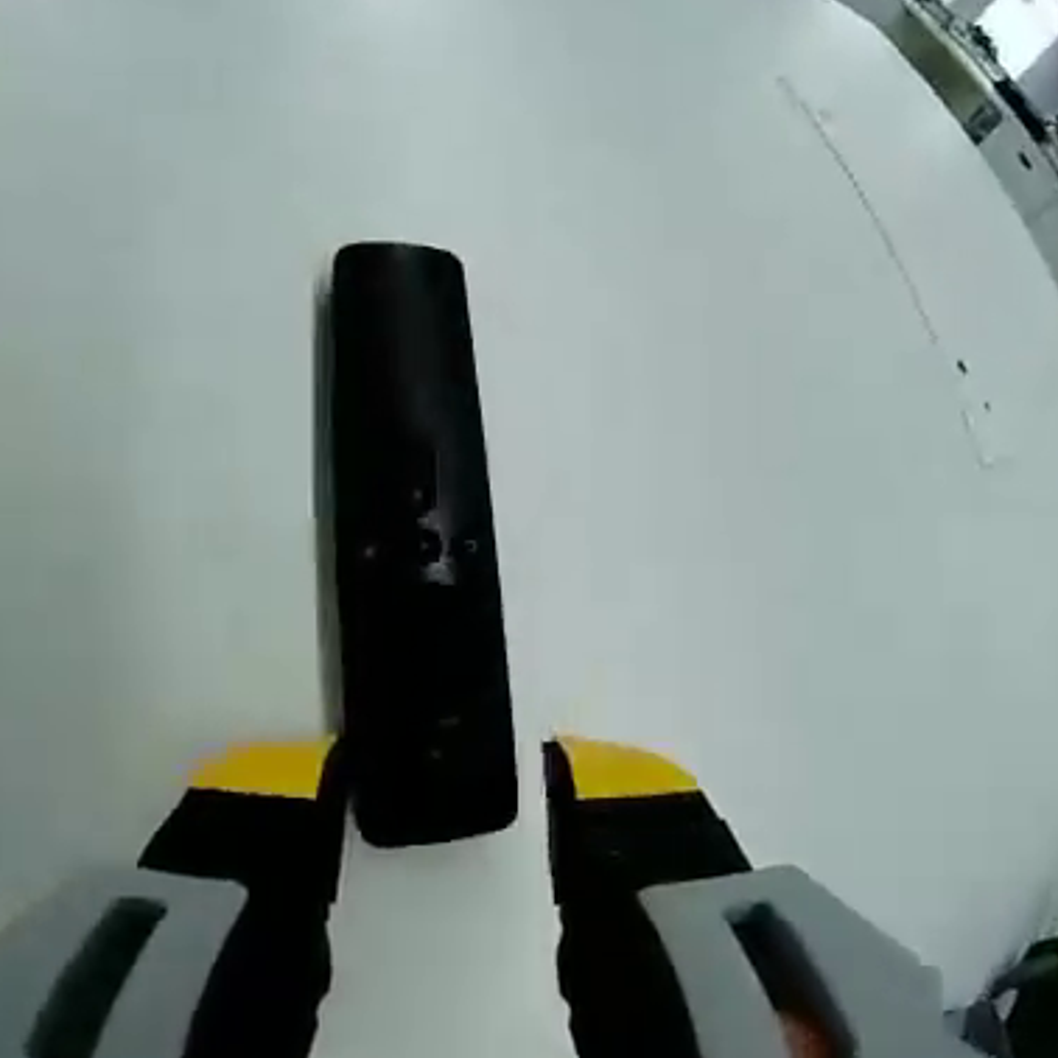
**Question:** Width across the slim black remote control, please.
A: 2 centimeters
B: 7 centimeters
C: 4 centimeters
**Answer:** C

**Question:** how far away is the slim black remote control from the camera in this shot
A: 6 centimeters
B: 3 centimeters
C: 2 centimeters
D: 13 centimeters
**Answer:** D

